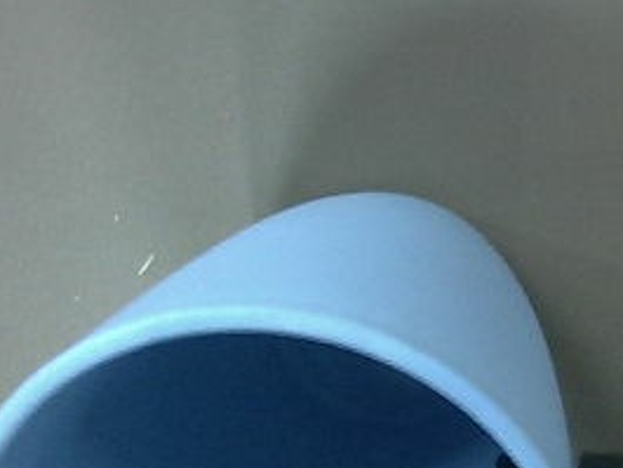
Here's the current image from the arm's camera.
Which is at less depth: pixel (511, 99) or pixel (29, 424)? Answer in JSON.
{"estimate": "pixel (29, 424)"}
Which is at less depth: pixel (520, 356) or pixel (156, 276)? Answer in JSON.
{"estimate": "pixel (520, 356)"}
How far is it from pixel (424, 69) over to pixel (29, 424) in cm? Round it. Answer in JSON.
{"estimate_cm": 11}
